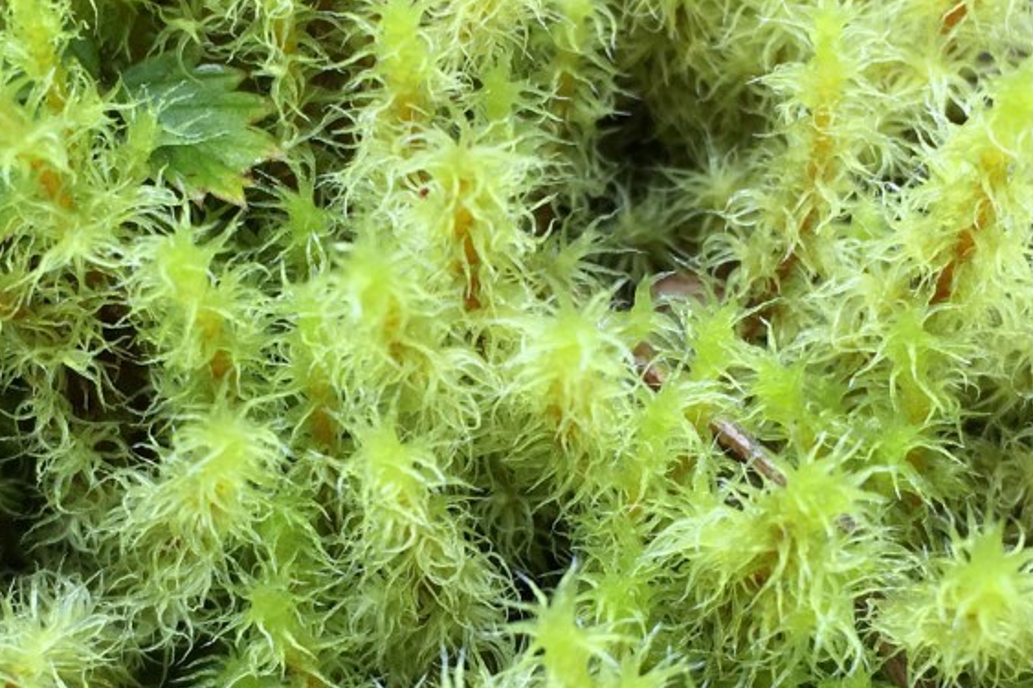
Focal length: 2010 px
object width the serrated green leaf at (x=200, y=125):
1.2cm
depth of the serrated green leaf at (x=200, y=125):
15.4cm
